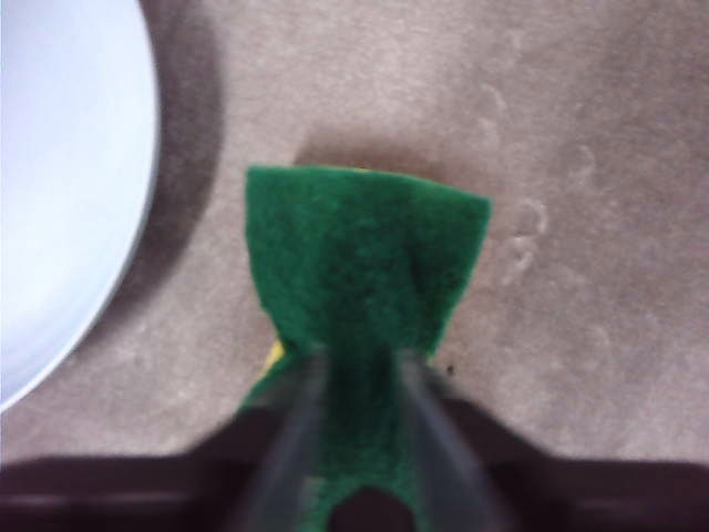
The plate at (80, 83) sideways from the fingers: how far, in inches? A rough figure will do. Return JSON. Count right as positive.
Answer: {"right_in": -4}
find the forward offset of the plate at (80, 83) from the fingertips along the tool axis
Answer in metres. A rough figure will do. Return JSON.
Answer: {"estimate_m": 0.06}
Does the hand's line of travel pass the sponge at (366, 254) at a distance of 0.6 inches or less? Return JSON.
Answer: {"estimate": false}
